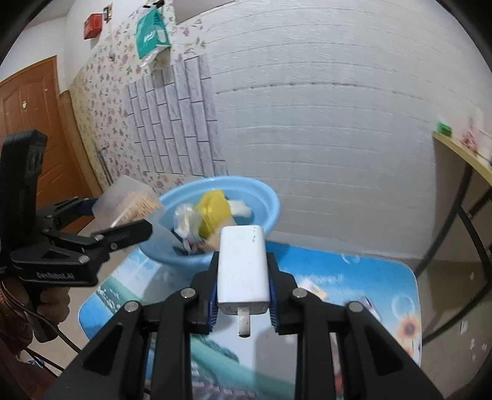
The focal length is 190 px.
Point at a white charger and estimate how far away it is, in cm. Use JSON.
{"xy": [243, 289], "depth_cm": 8.2}
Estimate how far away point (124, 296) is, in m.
0.267
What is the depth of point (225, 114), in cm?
68.9
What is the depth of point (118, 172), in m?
1.262
